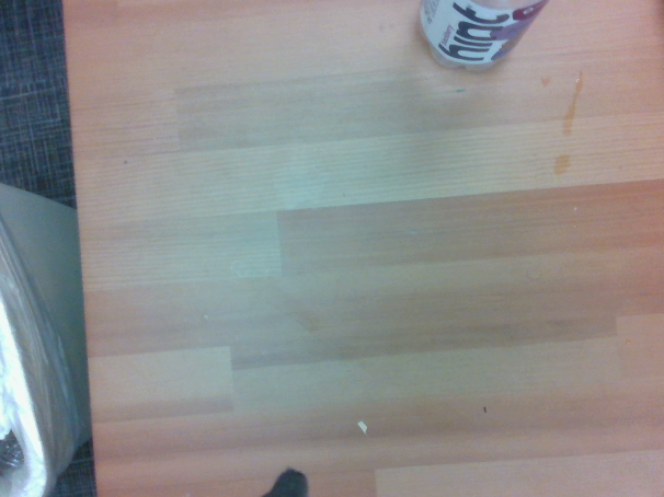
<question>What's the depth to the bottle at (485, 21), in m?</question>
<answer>0.339m</answer>
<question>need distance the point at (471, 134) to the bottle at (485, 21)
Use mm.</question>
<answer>93mm</answer>
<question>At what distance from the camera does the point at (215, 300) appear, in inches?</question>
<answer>16.9in</answer>
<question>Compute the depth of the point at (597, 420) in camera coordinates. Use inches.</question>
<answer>16.7in</answer>
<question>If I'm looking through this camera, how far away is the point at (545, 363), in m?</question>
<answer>0.424m</answer>
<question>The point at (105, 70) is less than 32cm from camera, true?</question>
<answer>no</answer>
